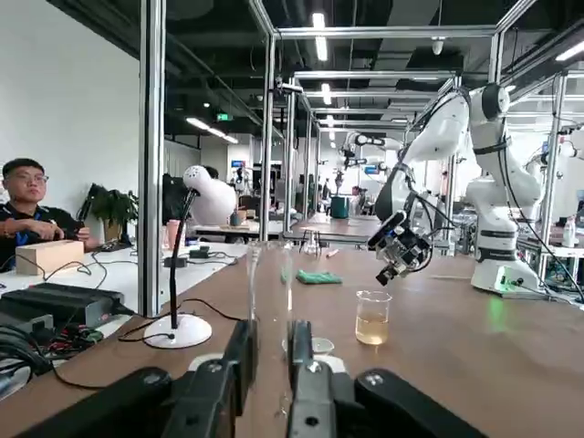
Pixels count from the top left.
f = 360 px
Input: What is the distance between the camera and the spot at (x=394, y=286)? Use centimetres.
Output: 121.6 cm.
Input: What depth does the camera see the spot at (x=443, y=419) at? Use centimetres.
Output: 8.5 cm.
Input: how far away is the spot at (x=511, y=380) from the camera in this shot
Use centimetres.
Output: 61.6 cm.
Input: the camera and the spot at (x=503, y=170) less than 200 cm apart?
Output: Yes.
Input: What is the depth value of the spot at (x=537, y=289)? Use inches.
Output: 45.4 in.
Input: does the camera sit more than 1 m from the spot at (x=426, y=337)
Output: No.
